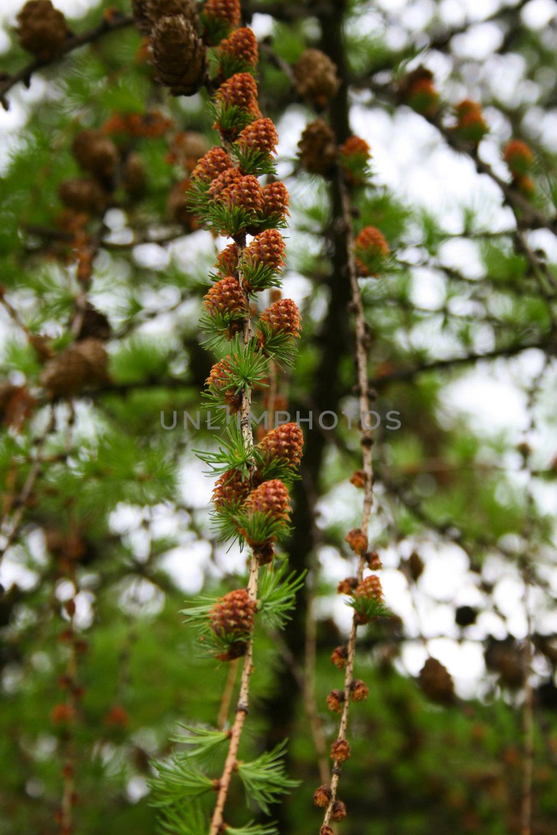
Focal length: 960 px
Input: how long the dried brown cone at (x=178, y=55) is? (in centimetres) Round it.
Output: 3 cm
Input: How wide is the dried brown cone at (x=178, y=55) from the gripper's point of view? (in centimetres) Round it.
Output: 2 cm
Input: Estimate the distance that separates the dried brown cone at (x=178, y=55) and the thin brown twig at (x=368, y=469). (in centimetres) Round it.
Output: 15 cm
